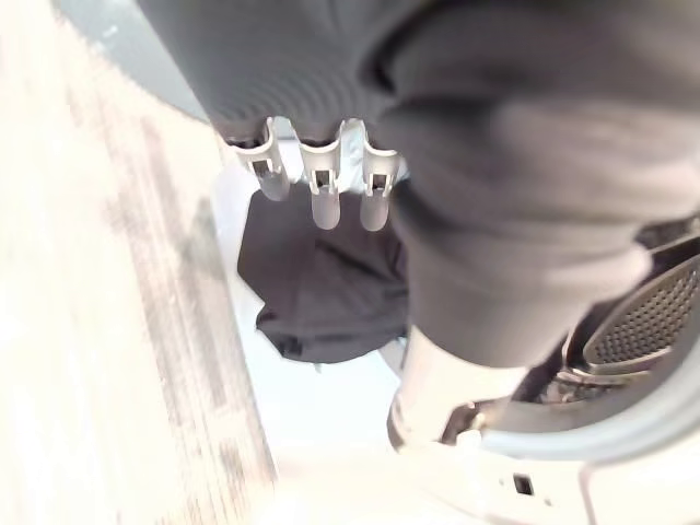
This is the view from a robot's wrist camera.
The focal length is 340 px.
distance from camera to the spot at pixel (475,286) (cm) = 7
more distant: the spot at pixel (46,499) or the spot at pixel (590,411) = spot at pixel (46,499)
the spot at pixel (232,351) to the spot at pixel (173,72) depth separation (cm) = 21
